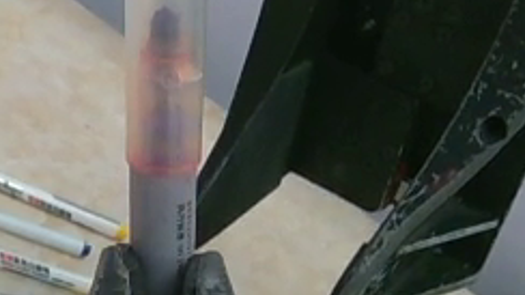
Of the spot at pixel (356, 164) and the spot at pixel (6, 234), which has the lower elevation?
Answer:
spot at pixel (6, 234)
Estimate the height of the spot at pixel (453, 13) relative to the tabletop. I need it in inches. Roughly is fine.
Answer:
10
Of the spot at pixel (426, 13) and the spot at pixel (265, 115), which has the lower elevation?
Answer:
spot at pixel (265, 115)
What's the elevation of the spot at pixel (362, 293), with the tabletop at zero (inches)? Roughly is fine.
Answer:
8
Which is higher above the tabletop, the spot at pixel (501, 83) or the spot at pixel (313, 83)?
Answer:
spot at pixel (501, 83)
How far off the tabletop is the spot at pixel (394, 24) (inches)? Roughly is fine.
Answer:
10
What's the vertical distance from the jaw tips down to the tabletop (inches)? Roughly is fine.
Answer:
9
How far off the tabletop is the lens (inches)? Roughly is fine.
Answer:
12
